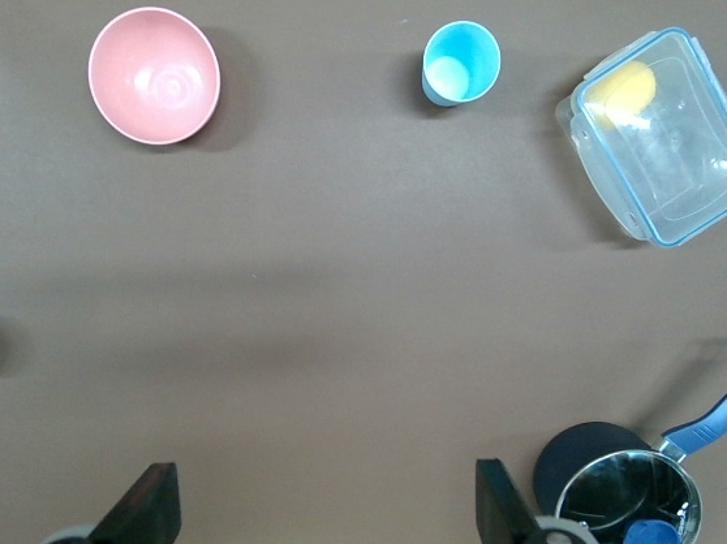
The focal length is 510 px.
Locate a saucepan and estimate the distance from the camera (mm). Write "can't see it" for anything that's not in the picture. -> column 623, row 489, 607mm
